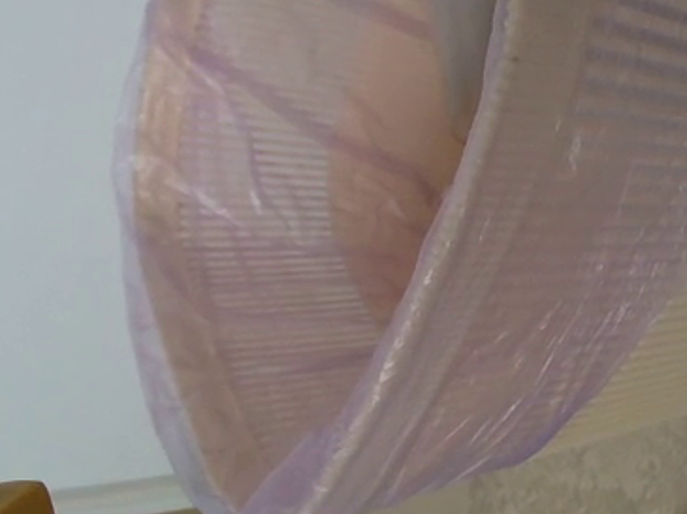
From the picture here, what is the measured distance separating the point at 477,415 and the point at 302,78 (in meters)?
0.235

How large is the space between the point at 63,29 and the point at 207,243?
0.214 meters

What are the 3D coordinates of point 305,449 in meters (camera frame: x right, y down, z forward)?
(-0.010, 0.050, 0.196)

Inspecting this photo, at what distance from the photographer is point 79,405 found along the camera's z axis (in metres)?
0.694

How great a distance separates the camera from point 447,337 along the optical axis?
0.541 feet

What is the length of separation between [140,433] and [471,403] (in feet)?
2.047

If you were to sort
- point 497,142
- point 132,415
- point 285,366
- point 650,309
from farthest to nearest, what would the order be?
point 132,415, point 285,366, point 650,309, point 497,142

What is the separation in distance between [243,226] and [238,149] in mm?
40

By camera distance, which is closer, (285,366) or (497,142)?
(497,142)

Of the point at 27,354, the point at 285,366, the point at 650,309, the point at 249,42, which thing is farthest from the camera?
the point at 27,354

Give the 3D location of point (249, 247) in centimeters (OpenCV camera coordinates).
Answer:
(-4.7, -0.5, 37.4)

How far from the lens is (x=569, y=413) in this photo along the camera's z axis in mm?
232

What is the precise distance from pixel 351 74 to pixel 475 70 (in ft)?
0.243

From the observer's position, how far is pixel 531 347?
0.186 meters

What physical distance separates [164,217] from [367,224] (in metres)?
0.112

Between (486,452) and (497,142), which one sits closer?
(497,142)

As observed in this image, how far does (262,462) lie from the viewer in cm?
26.8

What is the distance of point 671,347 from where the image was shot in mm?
236

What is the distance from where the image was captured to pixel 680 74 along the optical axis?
15.9 cm

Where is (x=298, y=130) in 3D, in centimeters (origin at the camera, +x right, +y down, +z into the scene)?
(-2.4, -6.7, 39.3)

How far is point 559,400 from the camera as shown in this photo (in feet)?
0.712

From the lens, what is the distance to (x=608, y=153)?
15.7cm

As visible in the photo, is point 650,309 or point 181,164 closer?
point 650,309
